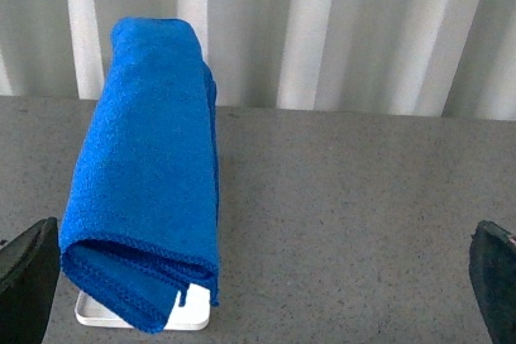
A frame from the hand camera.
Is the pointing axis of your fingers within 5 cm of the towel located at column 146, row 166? no
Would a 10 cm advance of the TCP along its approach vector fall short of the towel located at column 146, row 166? yes
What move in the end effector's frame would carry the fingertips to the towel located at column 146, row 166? left 5.2 cm, then down 11.1 cm, then forward 19.3 cm
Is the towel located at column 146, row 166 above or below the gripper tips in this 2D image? above
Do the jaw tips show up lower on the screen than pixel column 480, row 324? no
